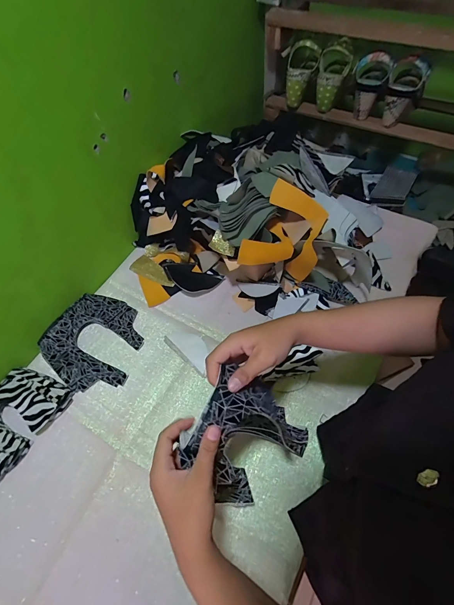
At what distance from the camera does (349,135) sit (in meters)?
1.122

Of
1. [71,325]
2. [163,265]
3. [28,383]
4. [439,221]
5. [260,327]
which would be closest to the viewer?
[260,327]

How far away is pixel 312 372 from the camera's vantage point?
0.600 meters

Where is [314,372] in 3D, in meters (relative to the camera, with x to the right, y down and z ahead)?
(0.168, 0.132, 0.600)

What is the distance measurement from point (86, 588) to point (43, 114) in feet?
2.310

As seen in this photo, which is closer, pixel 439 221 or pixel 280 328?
pixel 280 328

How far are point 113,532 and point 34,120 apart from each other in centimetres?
64.1

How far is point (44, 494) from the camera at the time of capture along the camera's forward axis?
1.744 ft

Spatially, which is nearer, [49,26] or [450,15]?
[49,26]

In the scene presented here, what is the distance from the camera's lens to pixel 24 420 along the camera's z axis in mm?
562

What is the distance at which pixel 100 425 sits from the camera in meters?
0.576

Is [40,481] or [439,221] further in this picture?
[439,221]

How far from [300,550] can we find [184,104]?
876mm

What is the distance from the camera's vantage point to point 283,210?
60.3 cm

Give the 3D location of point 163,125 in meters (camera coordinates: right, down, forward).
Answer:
(-0.140, -0.393, 0.669)

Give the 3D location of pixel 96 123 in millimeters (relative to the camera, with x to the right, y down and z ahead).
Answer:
(-230, -318, 534)

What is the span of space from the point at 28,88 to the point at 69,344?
44.0cm

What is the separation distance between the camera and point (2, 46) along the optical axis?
1.232 feet

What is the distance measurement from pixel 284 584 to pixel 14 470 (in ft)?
1.539

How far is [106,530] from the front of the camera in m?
0.504

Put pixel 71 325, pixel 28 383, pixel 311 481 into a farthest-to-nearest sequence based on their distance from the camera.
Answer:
pixel 71 325 > pixel 28 383 > pixel 311 481

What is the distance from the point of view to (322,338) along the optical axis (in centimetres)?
39.7

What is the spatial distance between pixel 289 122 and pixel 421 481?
1240 millimetres
